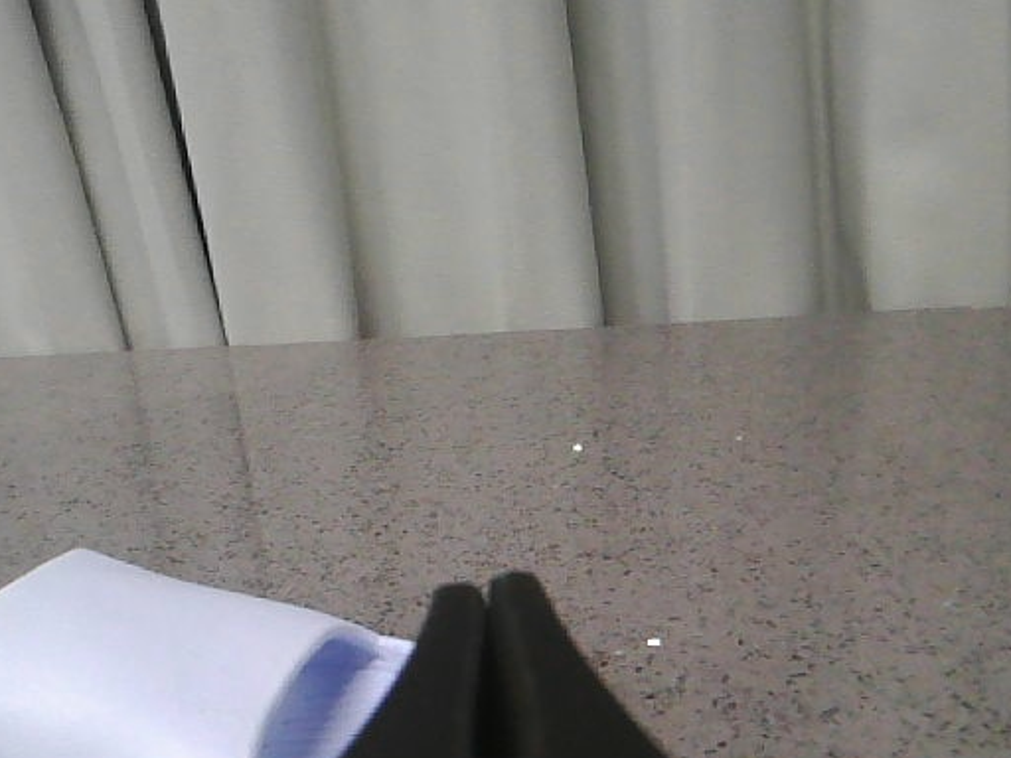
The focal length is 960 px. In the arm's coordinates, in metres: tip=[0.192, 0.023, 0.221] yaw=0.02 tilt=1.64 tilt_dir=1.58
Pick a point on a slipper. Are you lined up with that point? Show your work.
Slipper: pixel (123, 723)
Going straight down, the gripper lands: below the image
Gap right in the image ≈ -0.085 m
Gap up in the image ≈ 0.077 m
Image right, in the arm's axes = (cos(yaw), sin(yaw)) = (cos(0.02), sin(0.02)) = (1.000, 0.020)
Image up, in the arm's axes = (-sin(yaw), cos(yaw)) = (-0.020, 1.000)
Move = gap right × image right + gap up × image up = -0.085 × (1.000, 0.020) + 0.077 × (-0.020, 1.000) = (-0.087, 0.075) m
Goal = tip + move = (0.192, 0.023) + (-0.087, 0.075) = (0.105, 0.098) m
Length of the move = √((-0.087)² + 0.075²) = 0.115 m
Lined up (within 0.02 m)? 0.115 ≥ 0.02, so no
